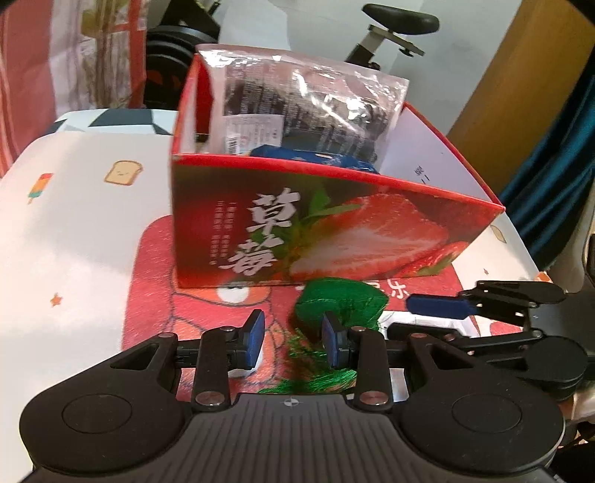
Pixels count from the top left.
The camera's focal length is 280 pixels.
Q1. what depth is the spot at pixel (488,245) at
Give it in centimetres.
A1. Depth: 42.0 cm.

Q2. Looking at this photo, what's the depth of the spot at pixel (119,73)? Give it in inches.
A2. Maybe 17.8 in.

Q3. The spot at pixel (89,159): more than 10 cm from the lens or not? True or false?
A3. true

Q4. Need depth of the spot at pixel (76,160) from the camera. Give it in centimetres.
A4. 26.5 cm.

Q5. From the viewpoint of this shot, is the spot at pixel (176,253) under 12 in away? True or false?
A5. true

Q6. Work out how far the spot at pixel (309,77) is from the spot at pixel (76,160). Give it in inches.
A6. About 12.1 in apart.

